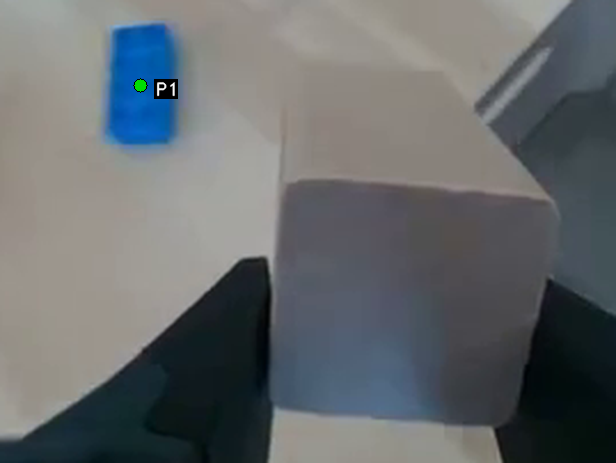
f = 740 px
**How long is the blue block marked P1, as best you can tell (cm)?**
6.7 cm.

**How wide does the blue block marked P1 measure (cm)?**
3.6 cm.

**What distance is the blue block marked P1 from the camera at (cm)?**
39.5 cm.

